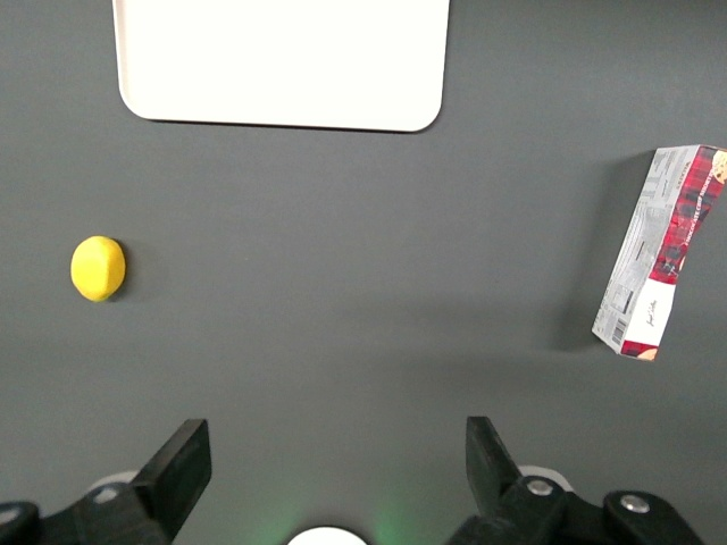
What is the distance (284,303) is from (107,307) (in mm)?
239

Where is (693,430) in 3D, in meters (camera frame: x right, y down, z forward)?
(0.453, 0.211, 0.607)

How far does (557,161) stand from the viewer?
52.3 cm

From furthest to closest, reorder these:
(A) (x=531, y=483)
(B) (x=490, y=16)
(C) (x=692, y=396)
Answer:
1. (C) (x=692, y=396)
2. (B) (x=490, y=16)
3. (A) (x=531, y=483)

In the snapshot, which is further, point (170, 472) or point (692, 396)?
point (692, 396)

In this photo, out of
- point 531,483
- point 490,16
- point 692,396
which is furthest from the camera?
point 692,396

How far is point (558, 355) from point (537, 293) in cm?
9.4

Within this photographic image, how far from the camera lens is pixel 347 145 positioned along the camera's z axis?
1.718 feet

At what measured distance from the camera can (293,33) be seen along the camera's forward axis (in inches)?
19.40

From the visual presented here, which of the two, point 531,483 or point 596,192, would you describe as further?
point 596,192

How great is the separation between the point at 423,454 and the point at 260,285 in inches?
13.02

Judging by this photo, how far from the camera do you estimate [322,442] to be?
2.056ft

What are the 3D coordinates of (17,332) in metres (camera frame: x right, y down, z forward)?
(-0.476, 0.073, 0.597)

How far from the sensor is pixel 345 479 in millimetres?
641

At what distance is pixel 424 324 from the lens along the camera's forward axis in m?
0.578

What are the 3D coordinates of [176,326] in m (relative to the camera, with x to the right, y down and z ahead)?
(-0.254, 0.064, 0.588)

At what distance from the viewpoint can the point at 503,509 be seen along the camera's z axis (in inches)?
3.77

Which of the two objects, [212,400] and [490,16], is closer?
[490,16]

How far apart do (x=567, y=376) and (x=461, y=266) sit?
0.215m

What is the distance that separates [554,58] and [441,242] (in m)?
0.244

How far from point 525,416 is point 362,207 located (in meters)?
0.365

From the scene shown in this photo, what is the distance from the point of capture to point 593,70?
49.8 cm

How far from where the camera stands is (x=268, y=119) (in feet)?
1.684
